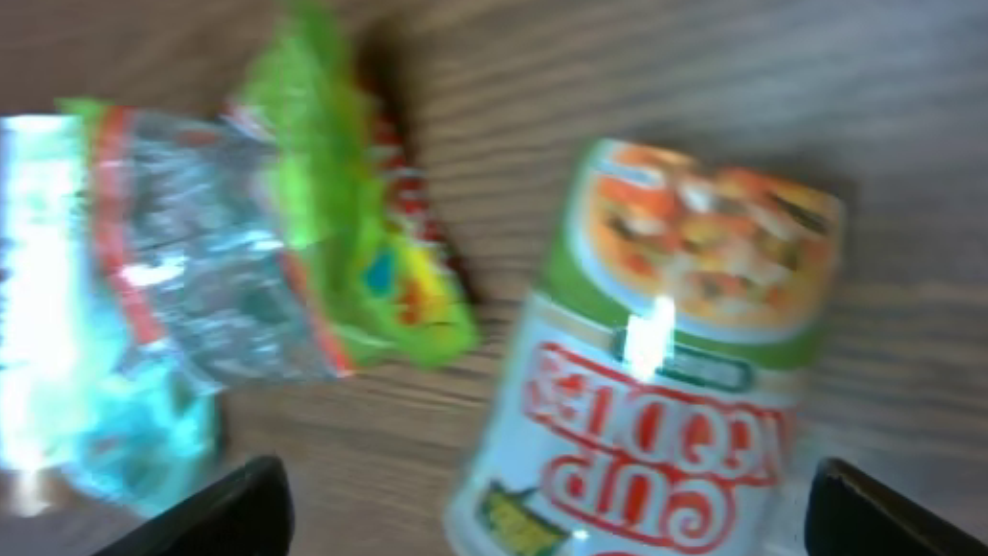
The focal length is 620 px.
Someone behind the camera has a finger on the snack packet at (366, 227). Should I tell them to slide it right or left to reach the instant noodle cup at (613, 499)?
=> right
In a Ken Burns effect going from the instant noodle cup to the snack packet at (366, 227), does the view drift left or right?
=> left
Moving straight from the camera at a steady speed, which of the snack packet at (366, 227) or the instant noodle cup would be reached later?
=> the snack packet
